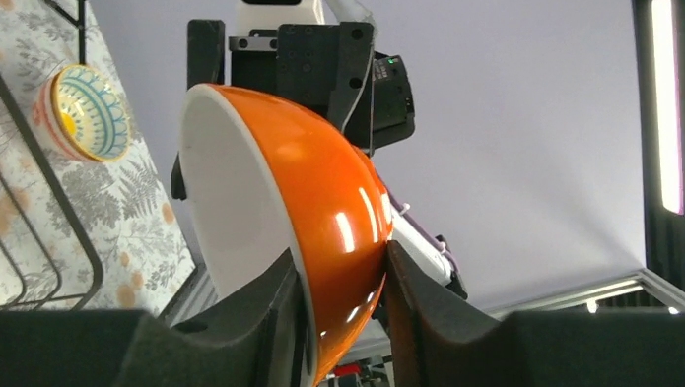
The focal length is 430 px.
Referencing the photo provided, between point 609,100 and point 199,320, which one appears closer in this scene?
point 199,320

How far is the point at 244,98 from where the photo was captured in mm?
132

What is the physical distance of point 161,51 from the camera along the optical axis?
2.630 feet

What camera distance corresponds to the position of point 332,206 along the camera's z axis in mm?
121

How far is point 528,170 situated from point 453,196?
0.534ft

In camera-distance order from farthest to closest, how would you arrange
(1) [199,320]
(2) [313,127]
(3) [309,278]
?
(2) [313,127] → (3) [309,278] → (1) [199,320]

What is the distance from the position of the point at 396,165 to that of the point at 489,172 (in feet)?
0.635

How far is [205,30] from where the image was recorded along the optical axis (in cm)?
25.7

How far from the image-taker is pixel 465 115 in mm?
835

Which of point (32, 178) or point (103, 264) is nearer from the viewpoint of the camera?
point (32, 178)

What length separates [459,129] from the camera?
84.3 cm

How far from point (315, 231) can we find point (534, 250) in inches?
36.20

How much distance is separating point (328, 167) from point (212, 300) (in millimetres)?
829

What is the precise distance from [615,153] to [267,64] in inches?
33.01

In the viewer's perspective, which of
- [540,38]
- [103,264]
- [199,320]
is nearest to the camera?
[199,320]

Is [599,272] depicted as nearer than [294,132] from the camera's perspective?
No

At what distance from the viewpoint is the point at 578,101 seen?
2.702ft

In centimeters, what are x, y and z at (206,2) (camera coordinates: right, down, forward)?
(-25.0, -35.2, 77.8)

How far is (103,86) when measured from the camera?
0.563m

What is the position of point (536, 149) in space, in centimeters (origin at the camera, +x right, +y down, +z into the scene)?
(39.7, -9.1, 85.3)

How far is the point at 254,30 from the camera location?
283 millimetres

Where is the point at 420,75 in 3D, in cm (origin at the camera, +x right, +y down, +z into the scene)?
(15.0, -22.8, 81.0)

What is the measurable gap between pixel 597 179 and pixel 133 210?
89.4 centimetres
